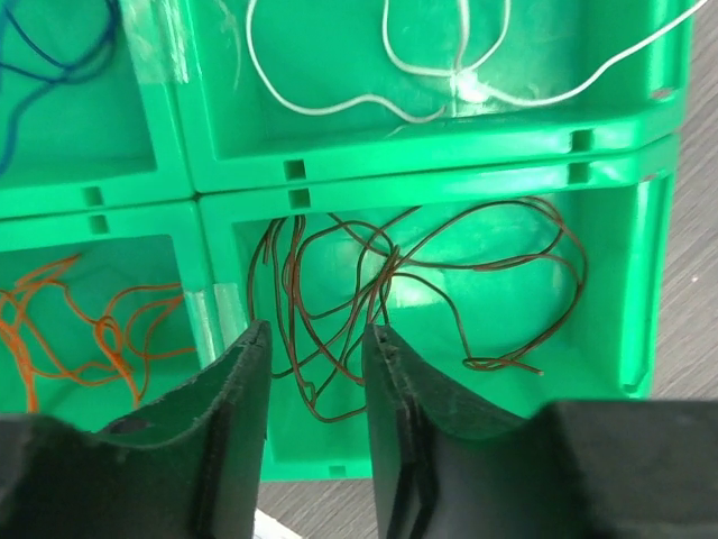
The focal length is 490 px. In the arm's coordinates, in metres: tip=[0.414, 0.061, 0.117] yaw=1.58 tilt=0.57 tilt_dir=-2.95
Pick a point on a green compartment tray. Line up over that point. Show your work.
Green compartment tray: at (628, 236)
Going straight down, the gripper lands at: (348, 246)
Offset right in the picture ≈ 0.115 m
Offset up in the picture ≈ 0.017 m
Picture right, in the arm's axes = (cos(yaw), sin(yaw)) = (cos(1.58), sin(1.58)) = (-0.009, 1.000)
Picture up, in the arm's axes = (-sin(yaw), cos(yaw)) = (-1.000, -0.009)
Move = offset right * picture right + offset up * picture up = 0.115 * (-0.009, 1.000) + 0.017 * (-1.000, -0.009) = (-0.018, 0.115) m
New position = tip + move = (0.414, 0.061) + (-0.018, 0.115) = (0.396, 0.176) m
Distance to move = sqrt((-0.018)^2 + 0.115^2) = 0.116 m
Lined up before the move (within 0.02 m)? 0.116 >= 0.02, so no
